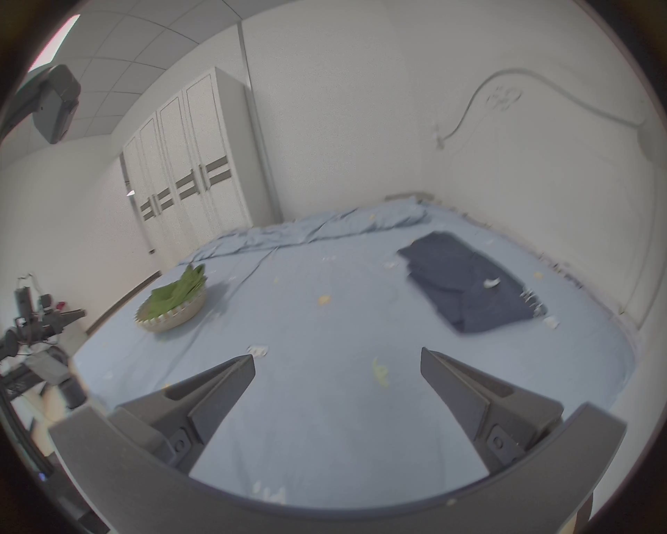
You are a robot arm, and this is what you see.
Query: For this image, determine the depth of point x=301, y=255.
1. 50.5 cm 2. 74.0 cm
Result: 2
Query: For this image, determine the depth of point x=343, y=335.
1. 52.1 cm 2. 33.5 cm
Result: 2
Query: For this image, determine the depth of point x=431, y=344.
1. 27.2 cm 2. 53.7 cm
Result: 1
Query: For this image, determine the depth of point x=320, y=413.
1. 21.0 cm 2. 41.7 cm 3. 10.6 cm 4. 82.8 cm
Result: 1
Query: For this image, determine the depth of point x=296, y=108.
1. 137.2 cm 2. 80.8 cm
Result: 1
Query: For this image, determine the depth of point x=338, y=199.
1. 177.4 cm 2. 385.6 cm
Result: 1
